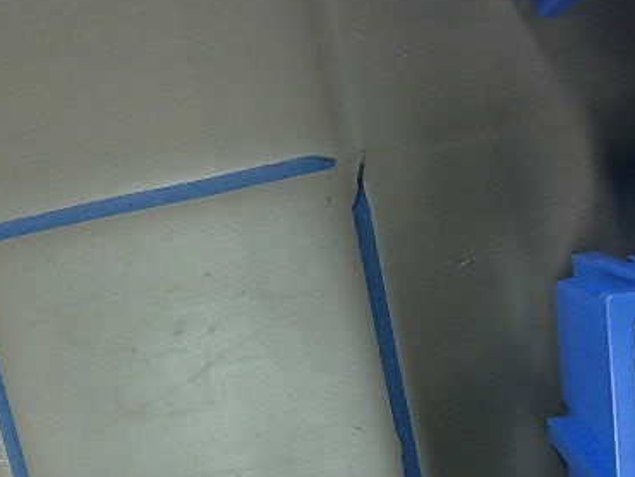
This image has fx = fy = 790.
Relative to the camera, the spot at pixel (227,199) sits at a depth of 0.468 meters.
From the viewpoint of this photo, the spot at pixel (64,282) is 0.477 meters away.
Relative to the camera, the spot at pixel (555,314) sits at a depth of 0.463 meters.
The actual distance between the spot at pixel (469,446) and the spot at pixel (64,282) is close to 0.264 meters.
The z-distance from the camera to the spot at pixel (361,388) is 0.473 meters.
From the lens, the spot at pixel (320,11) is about 0.456 meters away.
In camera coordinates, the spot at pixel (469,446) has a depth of 0.472 meters.
